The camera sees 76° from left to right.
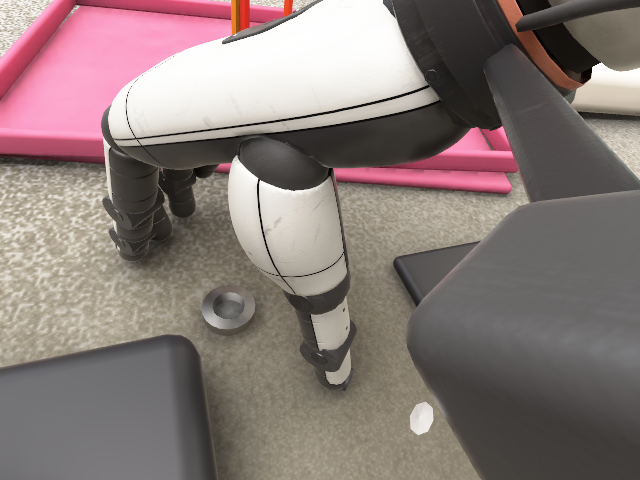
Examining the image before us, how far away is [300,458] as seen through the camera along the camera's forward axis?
0.22 meters

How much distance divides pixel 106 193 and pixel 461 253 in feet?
0.94

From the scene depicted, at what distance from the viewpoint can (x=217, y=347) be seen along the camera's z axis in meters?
0.25

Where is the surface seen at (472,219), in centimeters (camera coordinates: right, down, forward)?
(13.8, -1.9, 36.9)

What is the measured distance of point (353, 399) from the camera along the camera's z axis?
0.24 meters

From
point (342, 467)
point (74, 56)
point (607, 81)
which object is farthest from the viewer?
point (607, 81)

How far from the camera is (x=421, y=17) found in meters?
0.10

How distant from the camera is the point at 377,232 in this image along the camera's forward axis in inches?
13.42

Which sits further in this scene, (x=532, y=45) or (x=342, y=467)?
(x=342, y=467)

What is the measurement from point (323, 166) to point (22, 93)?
394 millimetres

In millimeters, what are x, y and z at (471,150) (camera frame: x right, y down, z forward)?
(144, -85, 386)

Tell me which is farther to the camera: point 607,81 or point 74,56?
point 607,81

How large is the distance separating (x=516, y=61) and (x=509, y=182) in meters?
0.36

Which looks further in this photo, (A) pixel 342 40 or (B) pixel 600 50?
(A) pixel 342 40

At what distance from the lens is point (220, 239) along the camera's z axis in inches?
12.30

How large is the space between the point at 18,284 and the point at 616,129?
2.180 feet

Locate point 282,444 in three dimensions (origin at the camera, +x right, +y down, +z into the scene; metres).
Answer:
(-0.020, 0.110, 0.220)

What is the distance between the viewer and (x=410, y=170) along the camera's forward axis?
0.39 m

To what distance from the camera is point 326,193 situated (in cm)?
14.4

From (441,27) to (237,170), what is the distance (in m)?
0.08

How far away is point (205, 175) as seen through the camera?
11.76 inches

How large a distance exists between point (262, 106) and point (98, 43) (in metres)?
0.47

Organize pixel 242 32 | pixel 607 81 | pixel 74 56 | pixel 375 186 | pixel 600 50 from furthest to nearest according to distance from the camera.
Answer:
pixel 607 81 > pixel 74 56 > pixel 375 186 > pixel 242 32 > pixel 600 50
